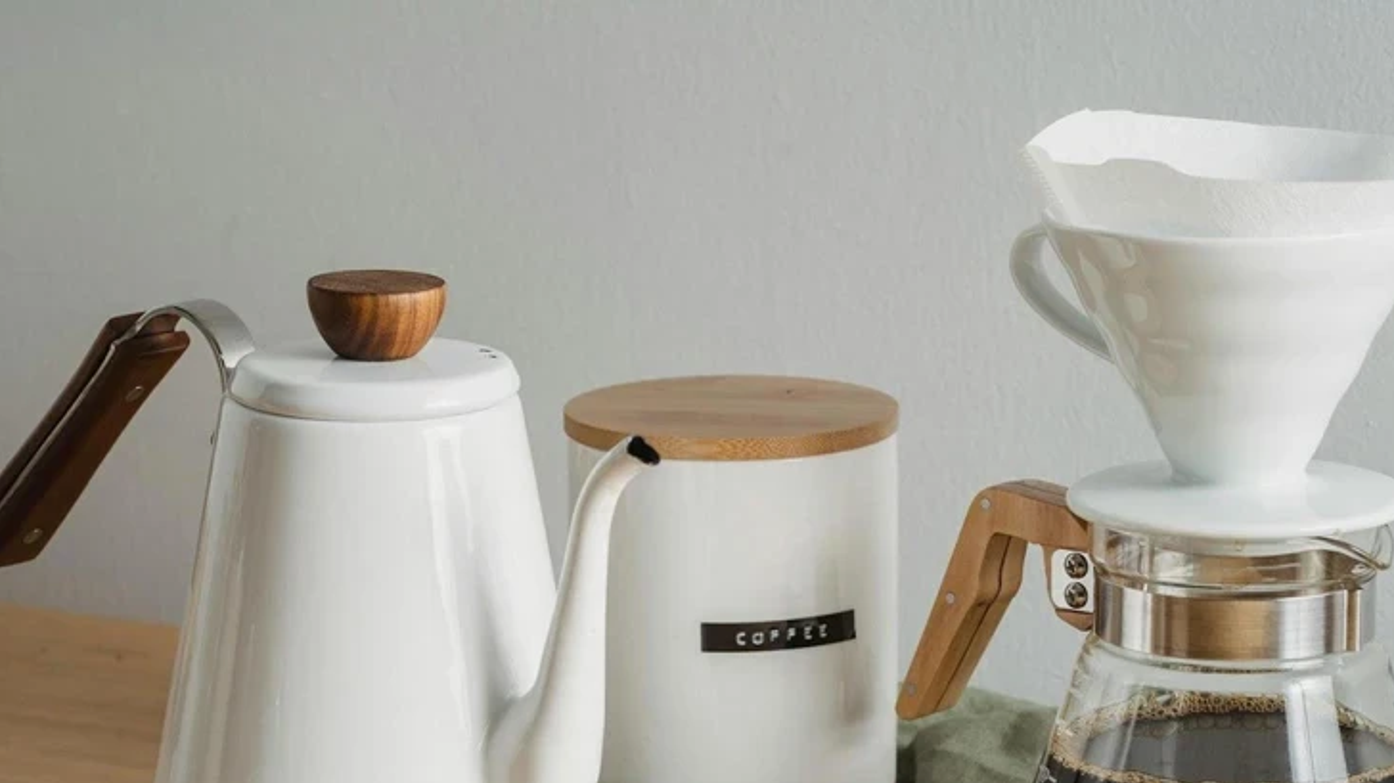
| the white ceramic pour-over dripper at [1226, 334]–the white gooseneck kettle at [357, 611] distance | 0.273 m |
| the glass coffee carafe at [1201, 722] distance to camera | 0.958 m |
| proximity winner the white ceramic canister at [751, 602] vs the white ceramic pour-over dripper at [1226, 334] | The white ceramic pour-over dripper |
